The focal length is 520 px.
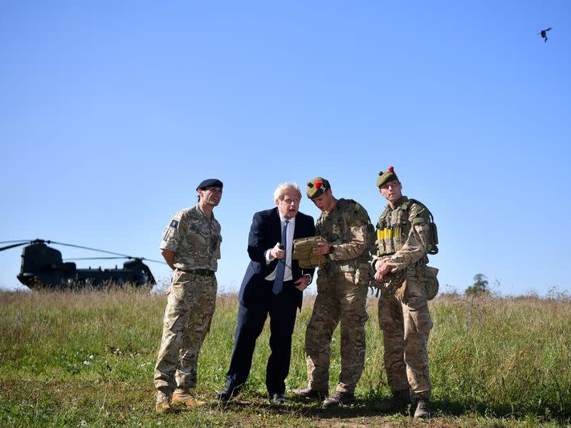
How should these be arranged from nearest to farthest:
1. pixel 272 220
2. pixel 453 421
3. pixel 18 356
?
pixel 453 421, pixel 272 220, pixel 18 356

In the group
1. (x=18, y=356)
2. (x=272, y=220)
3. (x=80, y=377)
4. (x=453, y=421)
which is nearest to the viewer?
(x=453, y=421)

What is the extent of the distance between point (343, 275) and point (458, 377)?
2.41 meters

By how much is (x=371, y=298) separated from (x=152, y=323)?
21.3 ft

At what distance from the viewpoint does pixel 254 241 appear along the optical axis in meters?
6.56

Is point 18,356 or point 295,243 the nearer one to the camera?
point 295,243

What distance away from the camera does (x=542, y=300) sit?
15.9 m

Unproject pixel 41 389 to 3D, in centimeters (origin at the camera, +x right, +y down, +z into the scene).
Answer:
(-354, 254, 761)

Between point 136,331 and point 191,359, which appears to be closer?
point 191,359

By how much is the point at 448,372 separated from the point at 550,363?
148 centimetres

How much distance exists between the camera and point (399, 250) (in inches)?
235

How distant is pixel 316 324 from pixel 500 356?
284 cm

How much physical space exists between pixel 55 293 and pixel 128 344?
8.59 metres

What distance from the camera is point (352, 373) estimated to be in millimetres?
6478

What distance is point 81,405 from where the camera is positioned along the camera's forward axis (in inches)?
256

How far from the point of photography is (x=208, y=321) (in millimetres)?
6503

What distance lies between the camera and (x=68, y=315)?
13369 mm

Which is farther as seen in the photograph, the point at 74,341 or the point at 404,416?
the point at 74,341

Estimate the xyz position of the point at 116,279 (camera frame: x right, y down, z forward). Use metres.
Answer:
(-7.88, 3.05, 24.53)

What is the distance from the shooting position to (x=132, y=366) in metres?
9.31

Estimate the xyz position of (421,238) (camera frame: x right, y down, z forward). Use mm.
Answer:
(1538, 274, 5900)

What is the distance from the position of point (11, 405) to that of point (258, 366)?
366 centimetres

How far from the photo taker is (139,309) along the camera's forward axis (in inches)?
541
